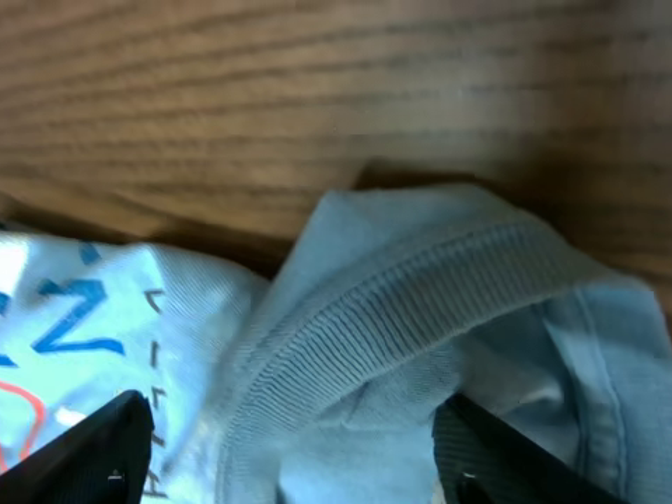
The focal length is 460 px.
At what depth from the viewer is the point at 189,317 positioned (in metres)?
0.129

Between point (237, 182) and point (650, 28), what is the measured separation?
9.8 cm

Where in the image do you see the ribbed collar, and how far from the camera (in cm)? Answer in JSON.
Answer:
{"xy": [409, 329], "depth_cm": 8.6}

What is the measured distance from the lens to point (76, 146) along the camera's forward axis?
146 millimetres

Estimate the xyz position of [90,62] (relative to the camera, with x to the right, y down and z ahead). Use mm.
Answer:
(-75, -58, 131)

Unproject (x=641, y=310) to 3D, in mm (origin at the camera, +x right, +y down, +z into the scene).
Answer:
(62, 12, 99)

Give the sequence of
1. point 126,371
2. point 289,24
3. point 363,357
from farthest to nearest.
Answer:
1. point 126,371
2. point 289,24
3. point 363,357

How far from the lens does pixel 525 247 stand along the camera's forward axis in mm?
89

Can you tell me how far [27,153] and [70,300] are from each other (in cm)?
5.8

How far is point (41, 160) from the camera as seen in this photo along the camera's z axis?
15.4 centimetres

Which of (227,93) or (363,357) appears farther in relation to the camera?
(227,93)

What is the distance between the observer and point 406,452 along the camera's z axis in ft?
0.374

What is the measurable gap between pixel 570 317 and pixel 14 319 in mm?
174

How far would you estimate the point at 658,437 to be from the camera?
0.103m

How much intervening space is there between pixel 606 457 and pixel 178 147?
0.134m

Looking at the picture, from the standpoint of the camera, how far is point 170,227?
145 mm

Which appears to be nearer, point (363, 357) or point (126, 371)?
point (363, 357)

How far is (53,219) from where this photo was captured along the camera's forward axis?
16.3 centimetres
